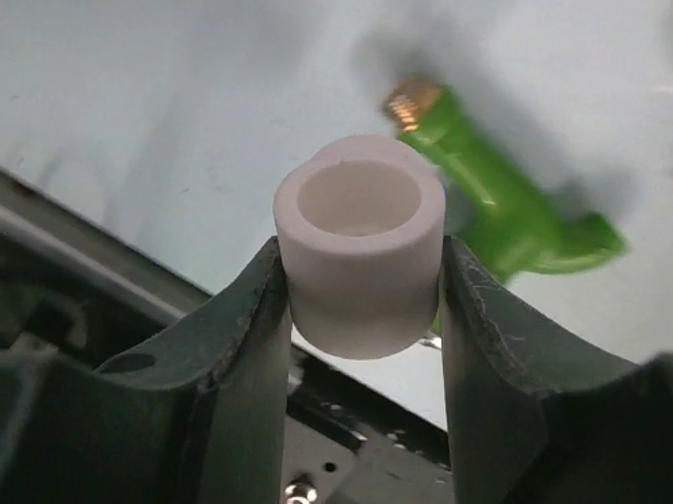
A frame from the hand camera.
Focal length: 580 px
[request] Which side should I shove the green faucet from, left or right, so it slides out of the frame across the more distant side edge?
a. right b. left
[reply] a.
[request] To tow the green faucet closer to the centre of the photo, which side of it should the rope be tied to, left or right?
a. right b. left
[reply] b.
